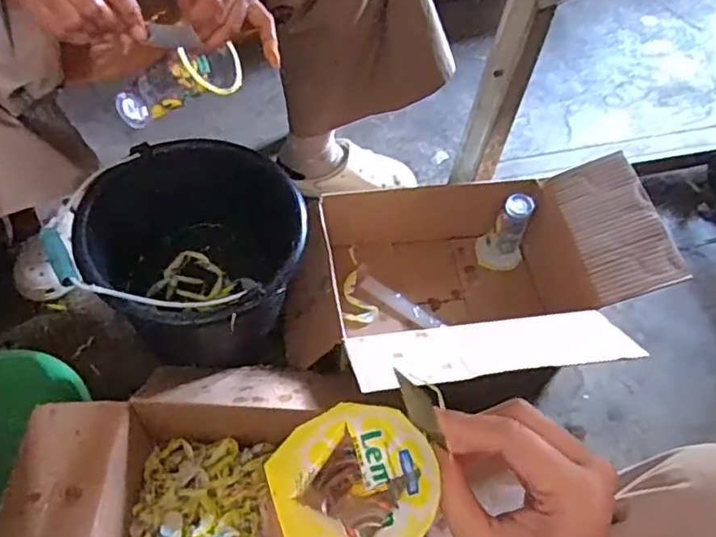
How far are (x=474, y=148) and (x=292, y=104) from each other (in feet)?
0.93

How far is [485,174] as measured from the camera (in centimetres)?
96.0

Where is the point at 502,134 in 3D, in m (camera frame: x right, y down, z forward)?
(0.208, -0.192, 0.895)

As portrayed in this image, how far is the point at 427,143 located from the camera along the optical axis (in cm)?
114.0

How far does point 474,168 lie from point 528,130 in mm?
273

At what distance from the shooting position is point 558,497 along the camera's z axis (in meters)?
0.25

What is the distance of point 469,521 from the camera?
10.53 inches

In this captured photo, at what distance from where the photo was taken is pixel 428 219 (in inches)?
37.34

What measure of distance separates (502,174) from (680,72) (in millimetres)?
577

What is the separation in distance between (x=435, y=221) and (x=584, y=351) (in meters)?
0.33

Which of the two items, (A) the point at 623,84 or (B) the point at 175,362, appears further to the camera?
(A) the point at 623,84

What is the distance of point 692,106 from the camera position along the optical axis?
1.22m

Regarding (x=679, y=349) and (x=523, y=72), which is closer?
(x=523, y=72)

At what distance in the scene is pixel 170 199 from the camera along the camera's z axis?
860 millimetres

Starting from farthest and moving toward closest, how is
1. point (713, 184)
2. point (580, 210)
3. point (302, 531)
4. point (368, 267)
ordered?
point (713, 184), point (368, 267), point (580, 210), point (302, 531)

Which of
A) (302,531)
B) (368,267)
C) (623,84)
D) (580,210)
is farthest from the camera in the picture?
(623,84)

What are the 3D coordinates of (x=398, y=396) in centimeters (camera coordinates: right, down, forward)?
(4.4, 13.6, 66.1)

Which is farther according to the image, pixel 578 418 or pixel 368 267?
pixel 368 267

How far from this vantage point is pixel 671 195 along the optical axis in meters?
1.06

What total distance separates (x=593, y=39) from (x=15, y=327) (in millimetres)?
1219

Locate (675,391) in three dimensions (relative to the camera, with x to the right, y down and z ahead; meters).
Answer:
(0.448, 0.175, 0.887)

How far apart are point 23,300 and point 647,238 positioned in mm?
856

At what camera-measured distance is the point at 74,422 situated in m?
0.66
